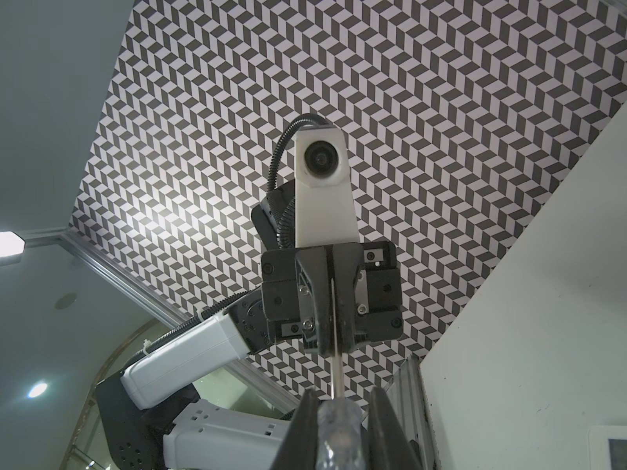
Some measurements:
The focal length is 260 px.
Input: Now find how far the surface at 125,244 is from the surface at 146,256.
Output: The distance of the surface at 146,256 from the surface at 125,244 is about 7.0 centimetres.
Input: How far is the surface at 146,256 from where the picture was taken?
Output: Seen from the camera, the surface at 146,256 lies at a depth of 77.5 centimetres.
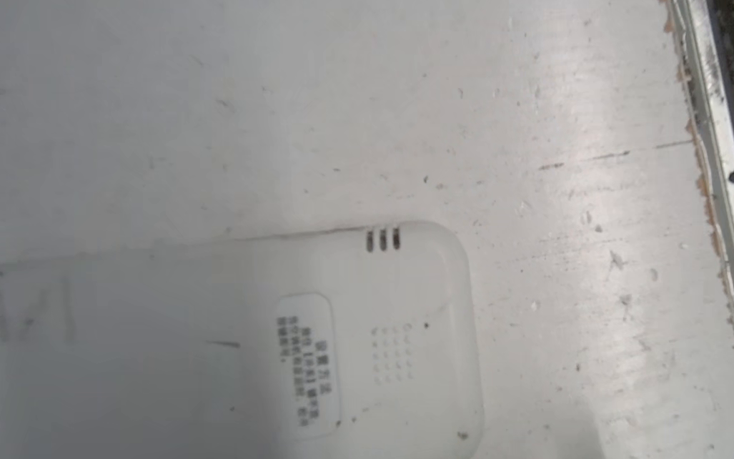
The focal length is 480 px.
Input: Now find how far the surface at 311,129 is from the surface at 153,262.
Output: The distance of the surface at 153,262 from the surface at 311,129 is about 4.5 centimetres.
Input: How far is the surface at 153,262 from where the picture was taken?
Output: Seen from the camera, the surface at 153,262 lies at a depth of 11.8 centimetres.
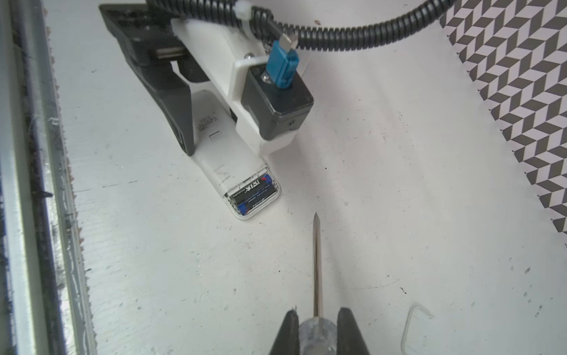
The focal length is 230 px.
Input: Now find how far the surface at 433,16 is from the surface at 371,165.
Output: The distance of the surface at 371,165 from the surface at 433,16 is about 22.3 centimetres.
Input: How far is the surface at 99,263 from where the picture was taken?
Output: Seen from the camera, the surface at 99,263 lies at a depth of 19.4 centimetres.
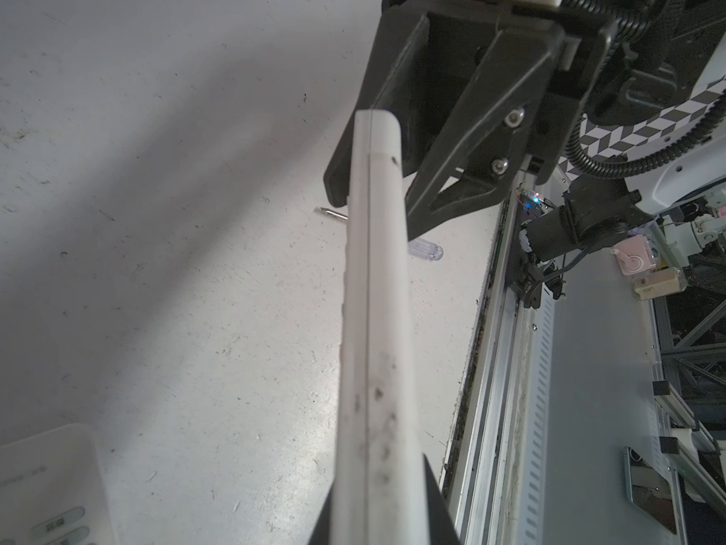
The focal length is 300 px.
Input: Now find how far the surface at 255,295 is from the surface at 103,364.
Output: The distance of the surface at 103,364 from the surface at 255,295 is about 8.9 centimetres.
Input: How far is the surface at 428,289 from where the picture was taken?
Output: Seen from the camera, the surface at 428,289 lies at a depth of 32.5 centimetres.
